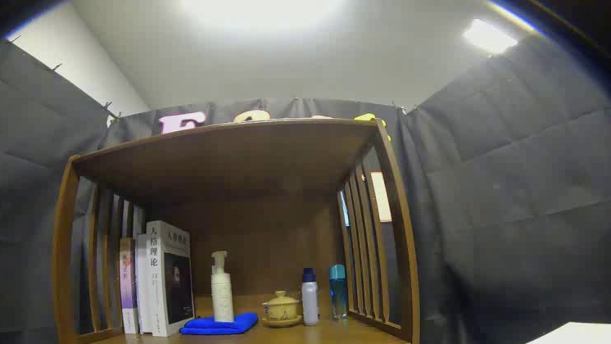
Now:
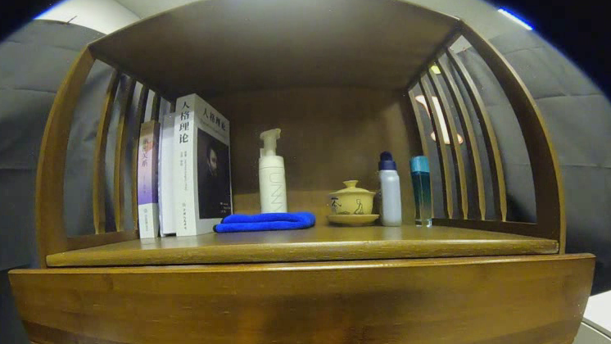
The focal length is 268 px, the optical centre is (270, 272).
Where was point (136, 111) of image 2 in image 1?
[116, 221]
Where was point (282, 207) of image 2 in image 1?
[228, 314]
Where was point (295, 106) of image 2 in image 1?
[242, 219]
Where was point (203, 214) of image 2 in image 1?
[171, 320]
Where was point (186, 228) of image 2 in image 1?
[159, 331]
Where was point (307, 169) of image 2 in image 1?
[251, 272]
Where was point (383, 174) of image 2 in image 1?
[304, 286]
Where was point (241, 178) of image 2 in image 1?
[200, 283]
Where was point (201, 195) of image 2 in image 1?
[169, 306]
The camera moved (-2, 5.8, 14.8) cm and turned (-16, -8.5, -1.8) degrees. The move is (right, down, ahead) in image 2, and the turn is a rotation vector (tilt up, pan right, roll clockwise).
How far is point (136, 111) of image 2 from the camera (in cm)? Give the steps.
Match in image 1: (116, 221)
Lens distortion: too large to triangulate
Depth by eye ≈ 33.8 cm
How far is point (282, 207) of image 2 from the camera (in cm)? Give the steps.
Match in image 1: (228, 314)
Lens distortion: too large to triangulate
Depth by eye ≈ 41.0 cm
